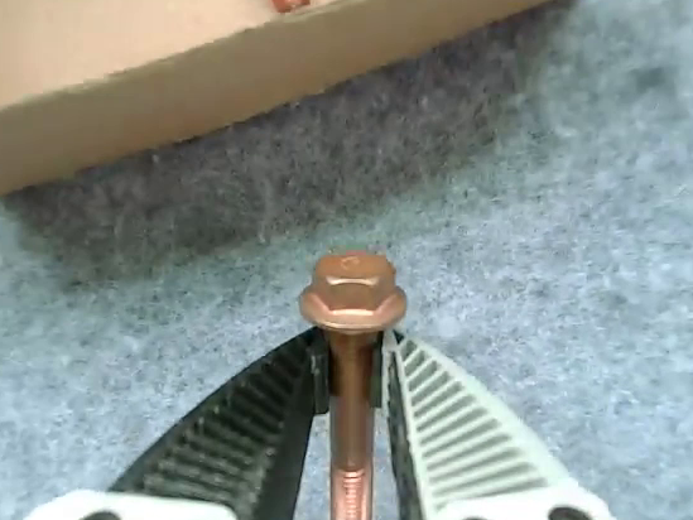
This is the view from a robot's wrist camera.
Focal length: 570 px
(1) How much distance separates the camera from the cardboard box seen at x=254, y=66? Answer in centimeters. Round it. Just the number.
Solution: 12
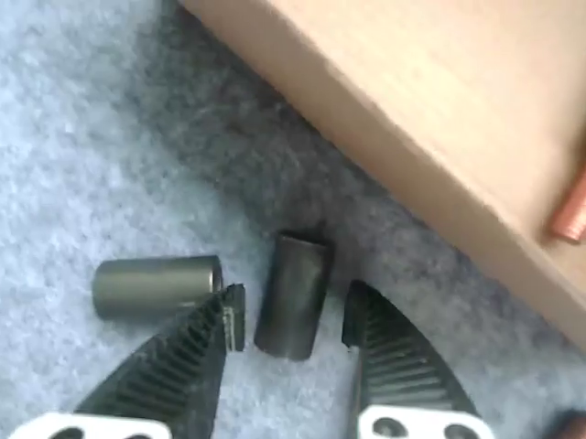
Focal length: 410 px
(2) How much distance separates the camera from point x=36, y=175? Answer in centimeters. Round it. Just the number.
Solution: 14
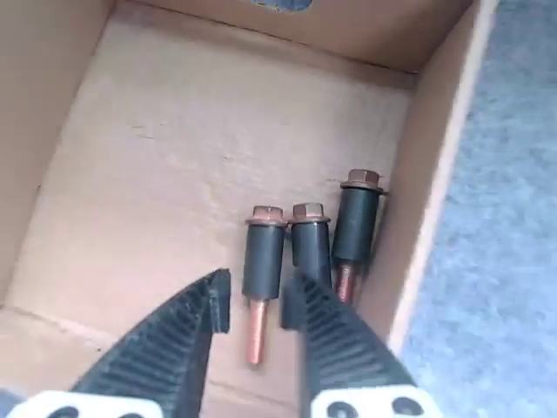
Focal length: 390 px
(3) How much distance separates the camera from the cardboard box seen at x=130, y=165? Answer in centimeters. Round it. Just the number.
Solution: 21
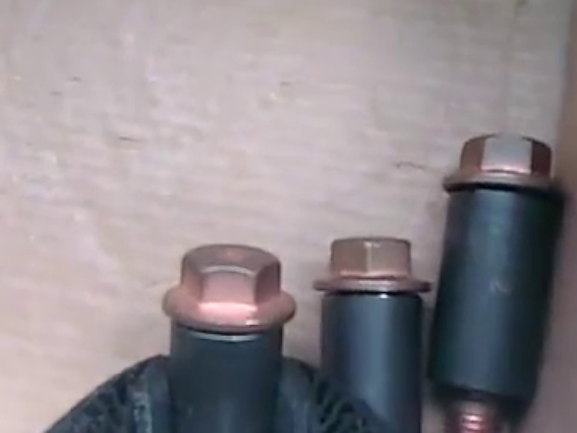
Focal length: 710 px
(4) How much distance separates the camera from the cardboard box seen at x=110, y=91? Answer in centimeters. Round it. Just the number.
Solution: 15
